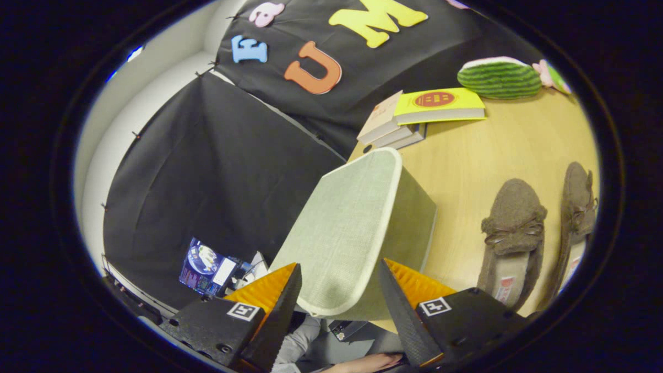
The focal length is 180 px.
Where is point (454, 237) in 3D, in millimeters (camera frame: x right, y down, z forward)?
(204, 95, 240)

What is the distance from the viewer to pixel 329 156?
1.21 m

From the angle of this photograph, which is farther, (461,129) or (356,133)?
(356,133)

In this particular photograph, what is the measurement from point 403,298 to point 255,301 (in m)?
0.08

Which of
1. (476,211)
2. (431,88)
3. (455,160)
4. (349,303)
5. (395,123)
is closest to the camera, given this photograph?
(349,303)

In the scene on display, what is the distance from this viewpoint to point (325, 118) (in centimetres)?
103.3

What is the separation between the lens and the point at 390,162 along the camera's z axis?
226 millimetres

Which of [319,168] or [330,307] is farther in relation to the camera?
[319,168]

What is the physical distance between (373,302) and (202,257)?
3.416 feet

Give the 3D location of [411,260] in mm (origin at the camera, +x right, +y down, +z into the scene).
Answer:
(113, 119, 218)

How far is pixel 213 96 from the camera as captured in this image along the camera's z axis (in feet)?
3.10

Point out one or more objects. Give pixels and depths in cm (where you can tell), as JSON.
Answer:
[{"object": "wooden desk", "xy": [474, 153], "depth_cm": 29.6}, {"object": "watermelon-patterned cushion", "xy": [499, 76]}]

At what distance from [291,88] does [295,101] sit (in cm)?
9.9

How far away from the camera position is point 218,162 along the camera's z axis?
1047 millimetres

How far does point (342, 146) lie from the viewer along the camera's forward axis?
120.0 centimetres

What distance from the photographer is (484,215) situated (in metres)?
0.21

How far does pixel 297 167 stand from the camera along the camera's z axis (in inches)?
45.97

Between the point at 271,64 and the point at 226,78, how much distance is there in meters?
0.50
